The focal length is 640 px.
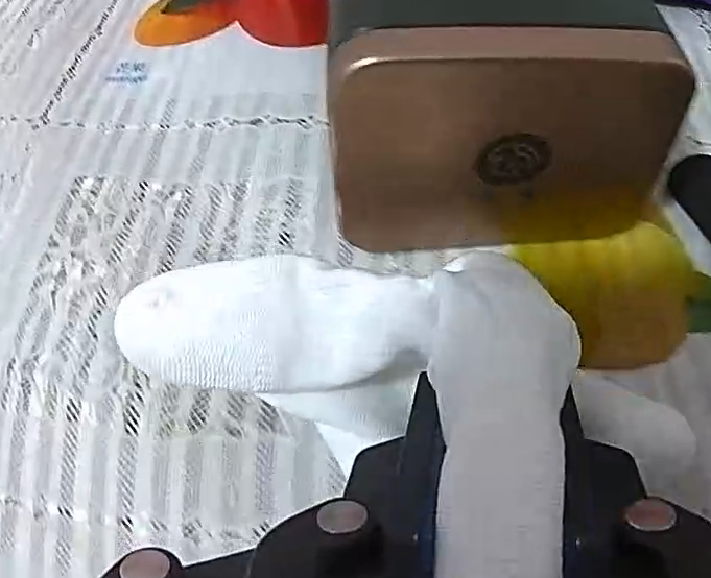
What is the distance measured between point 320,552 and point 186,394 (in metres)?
0.081

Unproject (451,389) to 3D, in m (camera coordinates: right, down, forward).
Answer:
(0.014, 0.016, 0.097)

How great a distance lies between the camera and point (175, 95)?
0.658 feet

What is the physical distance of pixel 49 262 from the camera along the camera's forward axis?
16.7cm

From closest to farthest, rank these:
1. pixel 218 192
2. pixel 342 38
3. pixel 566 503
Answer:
1. pixel 566 503
2. pixel 342 38
3. pixel 218 192

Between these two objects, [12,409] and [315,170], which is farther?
[315,170]

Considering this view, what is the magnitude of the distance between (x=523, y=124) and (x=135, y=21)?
171mm

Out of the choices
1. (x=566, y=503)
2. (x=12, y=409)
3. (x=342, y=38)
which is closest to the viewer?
(x=566, y=503)

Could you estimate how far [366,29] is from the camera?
120 mm

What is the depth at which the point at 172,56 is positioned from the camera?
0.212m

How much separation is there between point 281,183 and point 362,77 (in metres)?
0.065

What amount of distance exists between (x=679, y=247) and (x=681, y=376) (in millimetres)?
41

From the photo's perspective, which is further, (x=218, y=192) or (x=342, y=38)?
(x=218, y=192)

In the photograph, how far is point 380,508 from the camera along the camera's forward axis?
3.21 inches

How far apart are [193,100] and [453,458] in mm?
154

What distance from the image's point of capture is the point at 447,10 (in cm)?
12.2

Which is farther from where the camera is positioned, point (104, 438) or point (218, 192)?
point (218, 192)

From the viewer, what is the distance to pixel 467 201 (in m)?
0.149

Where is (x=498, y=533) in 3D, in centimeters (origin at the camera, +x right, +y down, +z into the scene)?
(1.7, 3.1, 7.5)

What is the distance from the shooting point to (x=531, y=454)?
0.085 metres

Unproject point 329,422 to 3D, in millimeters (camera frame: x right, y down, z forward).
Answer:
(-6, 28, 132)

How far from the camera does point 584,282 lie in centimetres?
15.8

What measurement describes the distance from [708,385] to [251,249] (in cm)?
12.1
